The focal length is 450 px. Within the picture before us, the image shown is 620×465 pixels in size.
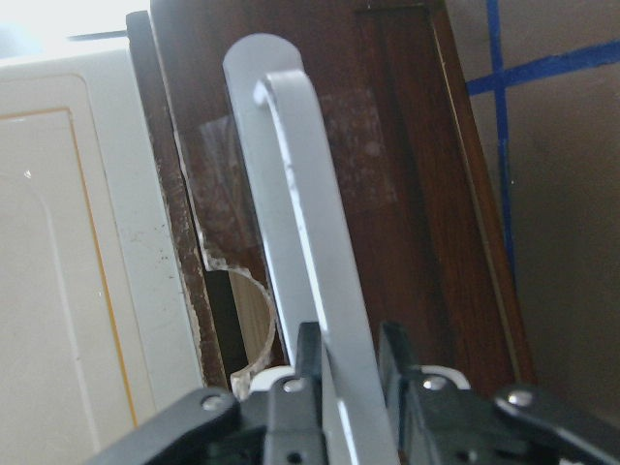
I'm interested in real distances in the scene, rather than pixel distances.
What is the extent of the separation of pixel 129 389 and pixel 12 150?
0.471 ft

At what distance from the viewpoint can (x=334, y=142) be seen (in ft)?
0.91

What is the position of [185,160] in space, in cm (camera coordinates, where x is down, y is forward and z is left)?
(-4.0, 25.6, 7.5)

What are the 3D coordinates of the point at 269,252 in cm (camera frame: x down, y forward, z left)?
(0.7, 15.8, 1.7)

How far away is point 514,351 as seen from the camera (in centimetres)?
29.5

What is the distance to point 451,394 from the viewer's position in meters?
0.10

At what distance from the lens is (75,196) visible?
248 mm

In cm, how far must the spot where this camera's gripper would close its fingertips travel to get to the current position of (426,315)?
13.7

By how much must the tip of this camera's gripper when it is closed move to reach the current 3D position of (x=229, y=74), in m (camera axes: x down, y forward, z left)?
(-0.095, 0.003, 0.043)

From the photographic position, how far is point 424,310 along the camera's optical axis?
0.28 metres

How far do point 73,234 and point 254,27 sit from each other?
0.519 feet

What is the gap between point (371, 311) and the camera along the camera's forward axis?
0.28m

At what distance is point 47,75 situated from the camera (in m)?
0.25

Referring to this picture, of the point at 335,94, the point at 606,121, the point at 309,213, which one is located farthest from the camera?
the point at 335,94

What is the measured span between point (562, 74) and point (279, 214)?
17.2 cm

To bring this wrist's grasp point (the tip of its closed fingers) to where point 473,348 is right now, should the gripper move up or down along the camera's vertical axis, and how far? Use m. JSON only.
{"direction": "down", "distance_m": 0.036}

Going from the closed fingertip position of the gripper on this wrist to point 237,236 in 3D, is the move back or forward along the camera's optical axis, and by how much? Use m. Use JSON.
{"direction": "forward", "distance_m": 0.100}

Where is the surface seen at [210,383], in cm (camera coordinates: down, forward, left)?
(8.4, 24.9, 5.9)

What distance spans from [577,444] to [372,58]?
9.94 inches

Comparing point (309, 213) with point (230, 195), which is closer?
point (309, 213)

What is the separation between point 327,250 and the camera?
136 mm

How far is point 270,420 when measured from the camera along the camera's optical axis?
0.09 meters

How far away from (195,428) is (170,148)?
192 millimetres

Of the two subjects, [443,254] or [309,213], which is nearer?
[309,213]

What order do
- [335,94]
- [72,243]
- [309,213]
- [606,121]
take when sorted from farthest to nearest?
[335,94], [72,243], [606,121], [309,213]

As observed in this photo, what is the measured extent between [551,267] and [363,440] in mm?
188
